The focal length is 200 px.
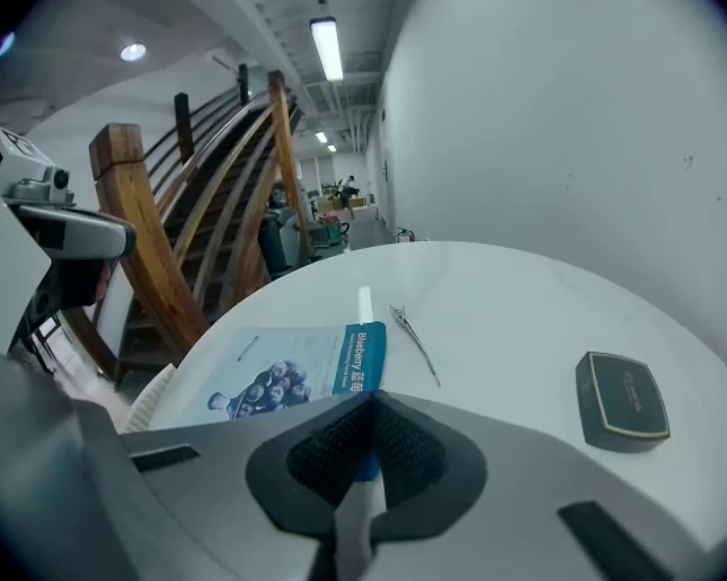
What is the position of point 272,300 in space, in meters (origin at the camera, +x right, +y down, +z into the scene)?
(-0.118, 0.013, 0.245)

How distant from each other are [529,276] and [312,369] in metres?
0.288

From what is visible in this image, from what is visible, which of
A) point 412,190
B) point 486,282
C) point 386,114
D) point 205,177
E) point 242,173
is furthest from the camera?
point 386,114

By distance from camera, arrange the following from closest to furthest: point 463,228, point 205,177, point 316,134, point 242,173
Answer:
point 463,228 < point 205,177 < point 242,173 < point 316,134

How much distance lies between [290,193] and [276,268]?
3.345 feet

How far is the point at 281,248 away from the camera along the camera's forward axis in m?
1.871

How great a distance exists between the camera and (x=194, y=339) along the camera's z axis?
70.1 centimetres

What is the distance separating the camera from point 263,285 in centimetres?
166.6

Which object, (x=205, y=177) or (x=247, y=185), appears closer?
(x=205, y=177)

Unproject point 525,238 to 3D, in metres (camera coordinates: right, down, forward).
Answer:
(0.448, -0.149, 0.445)

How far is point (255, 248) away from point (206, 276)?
737mm

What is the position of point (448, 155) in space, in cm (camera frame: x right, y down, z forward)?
(40.5, -66.7, 81.6)

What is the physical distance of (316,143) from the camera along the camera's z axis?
3668mm

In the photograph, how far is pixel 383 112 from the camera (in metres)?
2.240

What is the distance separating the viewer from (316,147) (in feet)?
12.183

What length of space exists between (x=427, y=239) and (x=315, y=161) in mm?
3834

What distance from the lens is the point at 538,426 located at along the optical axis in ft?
0.257

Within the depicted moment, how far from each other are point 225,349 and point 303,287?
12.5 cm

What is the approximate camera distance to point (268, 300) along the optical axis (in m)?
0.247

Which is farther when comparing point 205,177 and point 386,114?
point 386,114

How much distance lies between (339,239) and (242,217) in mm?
1646

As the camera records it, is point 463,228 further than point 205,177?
No

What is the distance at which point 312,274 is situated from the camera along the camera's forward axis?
0.299 meters
